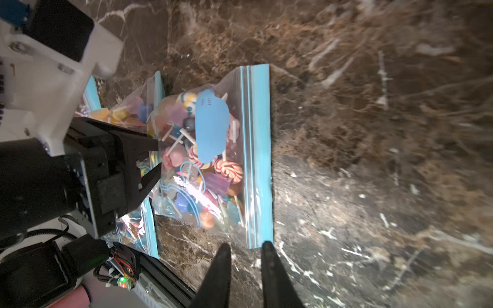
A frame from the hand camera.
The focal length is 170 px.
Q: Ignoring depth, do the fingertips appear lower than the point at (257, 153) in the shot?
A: Yes.
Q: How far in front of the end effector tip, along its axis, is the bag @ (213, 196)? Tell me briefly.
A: About 70mm along the axis.
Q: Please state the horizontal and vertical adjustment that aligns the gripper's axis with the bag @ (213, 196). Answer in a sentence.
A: Move the gripper 32mm to the left and 23mm down.
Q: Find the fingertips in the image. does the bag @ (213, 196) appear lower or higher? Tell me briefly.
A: The bag @ (213, 196) is higher in the image.
